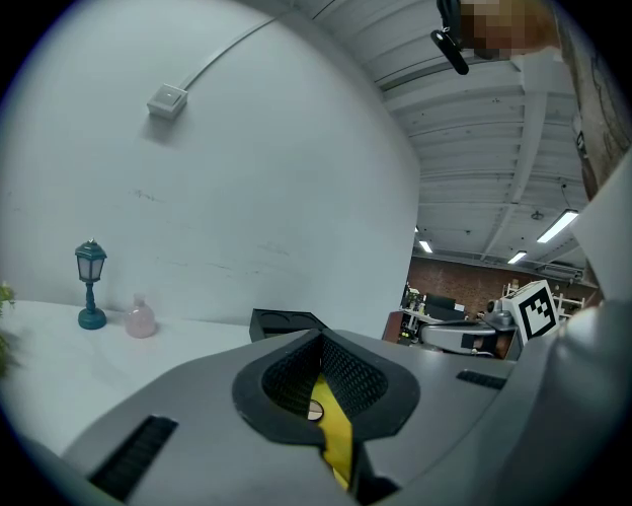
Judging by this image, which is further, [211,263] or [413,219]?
[413,219]

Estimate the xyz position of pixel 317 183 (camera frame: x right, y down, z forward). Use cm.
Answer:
(0.6, -29.2, 60.1)

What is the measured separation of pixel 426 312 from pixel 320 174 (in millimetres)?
3371

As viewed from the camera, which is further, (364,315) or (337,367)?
(364,315)

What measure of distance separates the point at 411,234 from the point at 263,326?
1.617 meters

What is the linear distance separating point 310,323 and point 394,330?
1.394m

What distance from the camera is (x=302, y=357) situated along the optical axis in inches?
3.19

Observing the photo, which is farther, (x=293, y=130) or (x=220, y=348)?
(x=293, y=130)

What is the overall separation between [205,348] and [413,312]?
3489mm

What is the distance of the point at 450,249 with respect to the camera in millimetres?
4060

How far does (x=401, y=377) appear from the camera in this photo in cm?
4.8

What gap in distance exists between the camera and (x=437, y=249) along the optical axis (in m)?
4.391

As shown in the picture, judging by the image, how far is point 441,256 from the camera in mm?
4229

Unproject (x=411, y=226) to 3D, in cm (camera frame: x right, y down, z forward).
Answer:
(99.5, -27.6, 141.8)

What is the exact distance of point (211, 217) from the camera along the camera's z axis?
0.380 m

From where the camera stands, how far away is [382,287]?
1087 mm

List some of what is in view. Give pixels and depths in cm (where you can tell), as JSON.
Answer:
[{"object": "box", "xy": [283, 320], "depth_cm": 40.7}, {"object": "compact", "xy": [313, 410]}]

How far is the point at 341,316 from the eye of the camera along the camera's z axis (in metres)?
0.804
